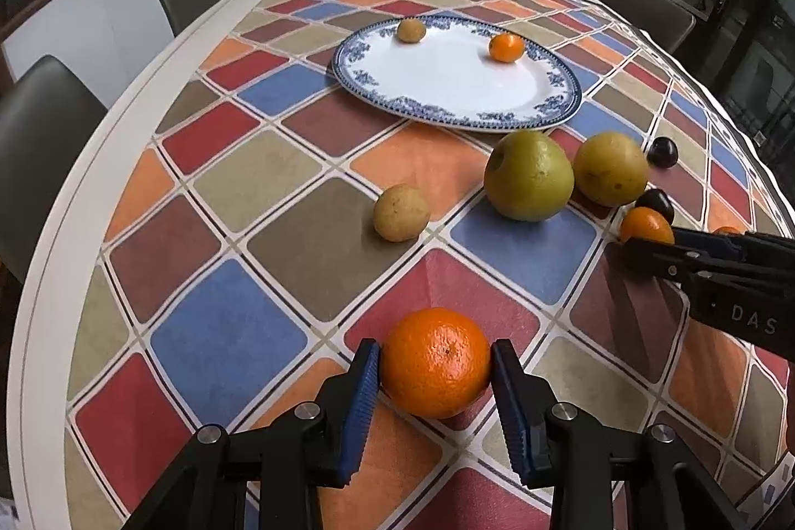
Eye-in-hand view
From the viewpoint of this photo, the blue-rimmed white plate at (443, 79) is 25 centimetres away.
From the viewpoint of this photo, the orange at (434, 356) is 10 centimetres away.
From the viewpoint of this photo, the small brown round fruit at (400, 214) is 16 centimetres away.
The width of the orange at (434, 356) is 4 centimetres.
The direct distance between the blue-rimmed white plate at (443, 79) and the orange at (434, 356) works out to 23 centimetres.
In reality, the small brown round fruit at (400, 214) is 3 centimetres wide.
